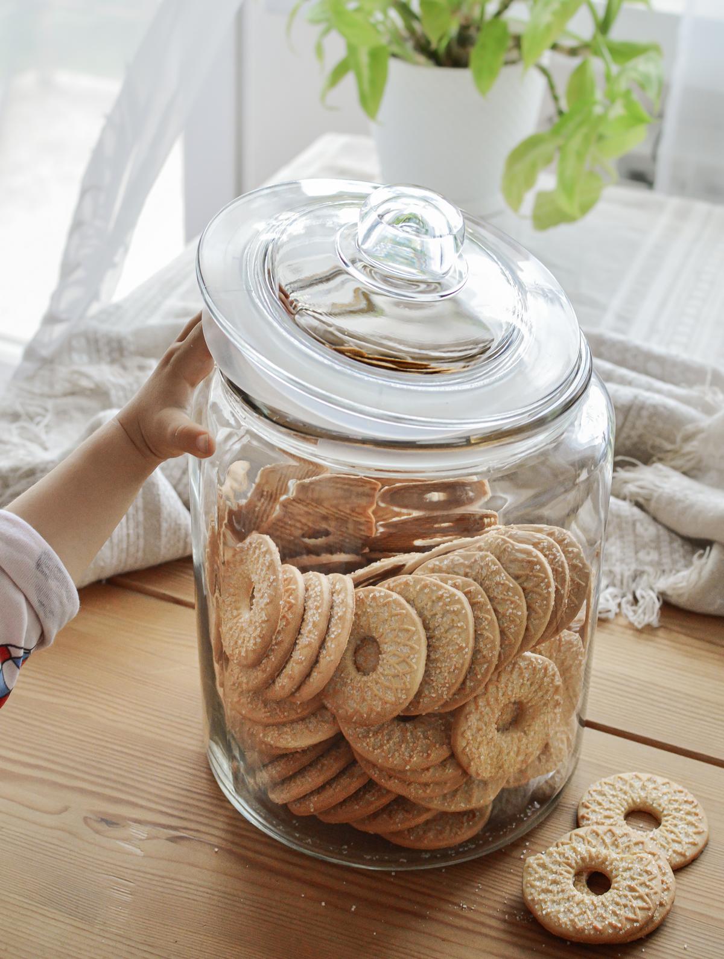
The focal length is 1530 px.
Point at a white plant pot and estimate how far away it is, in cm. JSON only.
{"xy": [455, 128], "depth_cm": 121.7}
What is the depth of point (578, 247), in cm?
134.0
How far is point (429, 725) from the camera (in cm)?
73.4
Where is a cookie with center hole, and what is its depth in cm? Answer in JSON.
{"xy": [479, 640], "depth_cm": 71.8}
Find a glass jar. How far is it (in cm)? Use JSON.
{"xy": [392, 525], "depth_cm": 76.2}
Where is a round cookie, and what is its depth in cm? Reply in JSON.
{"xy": [440, 638], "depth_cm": 71.6}
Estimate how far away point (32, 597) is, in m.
0.753
